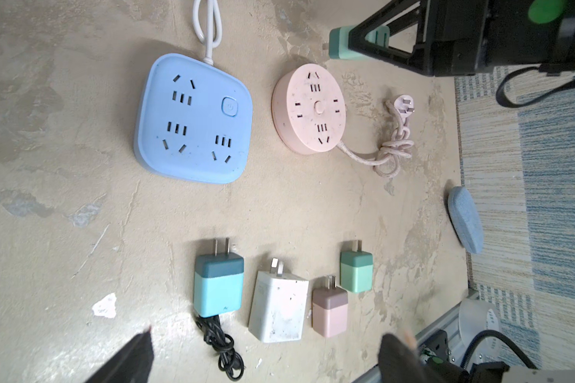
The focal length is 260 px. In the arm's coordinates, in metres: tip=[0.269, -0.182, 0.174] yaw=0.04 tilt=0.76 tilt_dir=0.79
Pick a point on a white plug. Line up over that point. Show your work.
White plug: pixel (282, 289)
Going straight down, the gripper lands at: (166, 232)
Gap right in the image ~ 0.107 m
Gap up in the image ~ -0.063 m
Image right, in the arm's axes = (cos(yaw), sin(yaw)) = (cos(0.04), sin(0.04)) = (0.999, 0.040)
Image up, in the arm's axes = (-sin(yaw), cos(yaw)) = (-0.040, 0.999)
Move = gap right * image right + gap up * image up = 0.107 * (0.999, 0.040) + (-0.063) * (-0.040, 0.999) = (0.109, -0.059) m
Goal = tip + move = (0.269, -0.182) + (0.109, -0.059) = (0.378, -0.241) m
Distance to move = sqrt(0.109**2 + (-0.059)**2) = 0.124 m
Already lined up (within 0.02 m)? 0.124 >= 0.02, so no
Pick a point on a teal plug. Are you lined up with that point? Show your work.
Teal plug: pixel (218, 268)
Going straight down, the gripper lands at: (166, 232)
Gap right in the image ~ 0.040 m
Gap up in the image ~ -0.032 m
Image right, in the arm's axes = (cos(yaw), sin(yaw)) = (cos(0.04), sin(0.04)) = (0.999, 0.040)
Image up, in the arm's axes = (-sin(yaw), cos(yaw)) = (-0.040, 0.999)
Move = gap right * image right + gap up * image up = 0.040 * (0.999, 0.040) + (-0.032) * (-0.040, 0.999) = (0.041, -0.030) m
Goal = tip + move = (0.269, -0.182) + (0.041, -0.030) = (0.310, -0.212) m
Distance to move = sqrt(0.041**2 + (-0.030)**2) = 0.051 m
Lined up (within 0.02 m)? 0.051 >= 0.02, so no
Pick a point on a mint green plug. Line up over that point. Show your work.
Mint green plug: pixel (378, 37)
Going straight down, the gripper lands at: (166, 232)
Gap right in the image ~ 0.159 m
Gap up in the image ~ 0.164 m
Image right, in the arm's axes = (cos(yaw), sin(yaw)) = (cos(0.04), sin(0.04)) = (0.999, 0.040)
Image up, in the arm's axes = (-sin(yaw), cos(yaw)) = (-0.040, 0.999)
Move = gap right * image right + gap up * image up = 0.159 * (0.999, 0.040) + 0.164 * (-0.040, 0.999) = (0.152, 0.170) m
Goal = tip + move = (0.269, -0.182) + (0.152, 0.170) = (0.421, -0.012) m
Distance to move = sqrt(0.152**2 + 0.170**2) = 0.228 m
Already lined up (within 0.02 m)? 0.228 >= 0.02, so no
